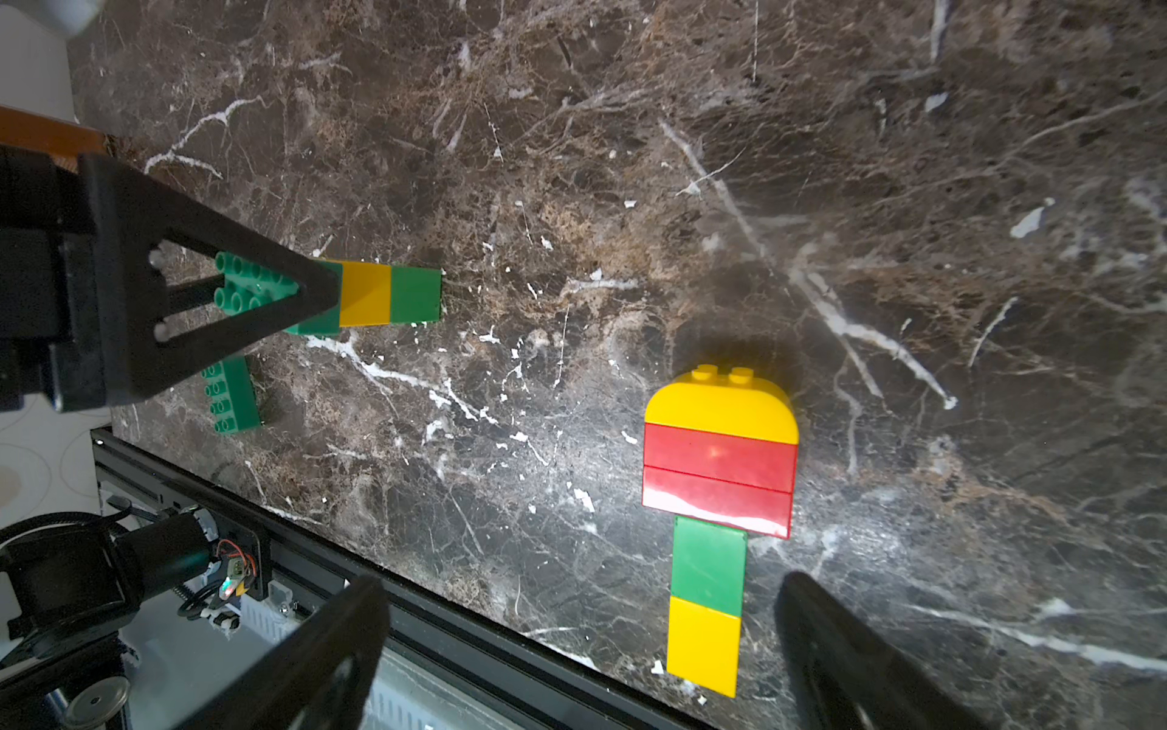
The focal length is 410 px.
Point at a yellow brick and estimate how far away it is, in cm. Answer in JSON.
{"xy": [702, 629], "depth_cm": 19.0}
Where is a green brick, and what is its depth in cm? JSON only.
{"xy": [707, 545], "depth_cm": 18.4}
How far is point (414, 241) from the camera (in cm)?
27.8
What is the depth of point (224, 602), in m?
0.433
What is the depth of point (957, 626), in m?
0.175
